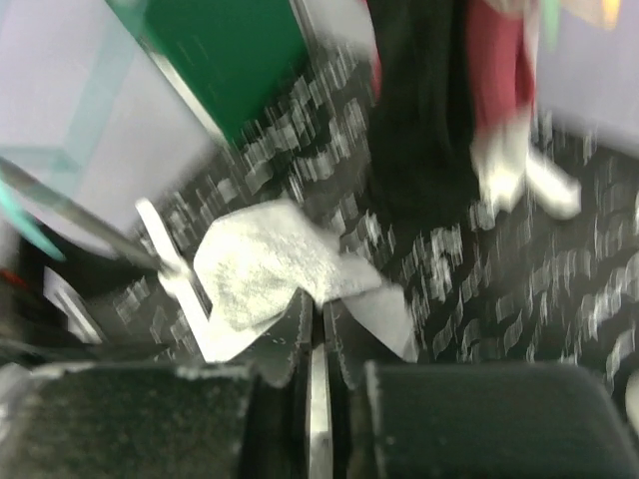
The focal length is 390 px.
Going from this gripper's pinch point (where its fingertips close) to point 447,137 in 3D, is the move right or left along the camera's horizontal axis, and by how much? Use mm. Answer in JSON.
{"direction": "right", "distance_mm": 143}

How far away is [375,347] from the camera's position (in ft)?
0.284

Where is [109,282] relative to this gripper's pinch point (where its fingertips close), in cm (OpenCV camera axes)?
(-20.0, 1.7, 21.6)

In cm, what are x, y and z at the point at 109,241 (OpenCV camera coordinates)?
(-28.4, -0.2, 51.5)

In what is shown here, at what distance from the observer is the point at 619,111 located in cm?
54.7

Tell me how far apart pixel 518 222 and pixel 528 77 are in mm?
231

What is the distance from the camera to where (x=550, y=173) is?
0.543 meters

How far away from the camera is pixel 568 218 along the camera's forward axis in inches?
20.87

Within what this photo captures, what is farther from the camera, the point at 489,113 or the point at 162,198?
the point at 162,198

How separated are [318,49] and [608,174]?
0.580 metres

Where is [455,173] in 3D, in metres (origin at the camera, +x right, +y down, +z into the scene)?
(0.199, -0.106, 0.586)

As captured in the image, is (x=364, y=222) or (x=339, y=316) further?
(x=364, y=222)

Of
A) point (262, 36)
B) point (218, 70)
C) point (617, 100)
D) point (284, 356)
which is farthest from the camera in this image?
point (262, 36)

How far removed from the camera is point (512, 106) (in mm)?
393

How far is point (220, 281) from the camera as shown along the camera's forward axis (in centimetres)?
16.3

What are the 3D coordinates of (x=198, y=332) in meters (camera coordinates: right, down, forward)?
(-0.191, 0.135, 0.593)

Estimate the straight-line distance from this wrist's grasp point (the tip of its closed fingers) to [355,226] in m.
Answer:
0.474

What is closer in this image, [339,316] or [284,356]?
[284,356]

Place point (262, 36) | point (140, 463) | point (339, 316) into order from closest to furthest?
point (140, 463) < point (339, 316) < point (262, 36)

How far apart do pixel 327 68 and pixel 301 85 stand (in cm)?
6.3

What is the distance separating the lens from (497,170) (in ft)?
1.849

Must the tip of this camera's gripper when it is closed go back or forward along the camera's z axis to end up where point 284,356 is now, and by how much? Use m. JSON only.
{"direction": "back", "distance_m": 0.067}

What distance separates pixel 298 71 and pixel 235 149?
21.2 centimetres

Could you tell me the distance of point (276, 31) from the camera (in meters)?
0.771

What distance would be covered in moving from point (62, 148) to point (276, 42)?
0.441 meters

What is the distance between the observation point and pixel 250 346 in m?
0.088

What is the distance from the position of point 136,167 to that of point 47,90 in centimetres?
19.0
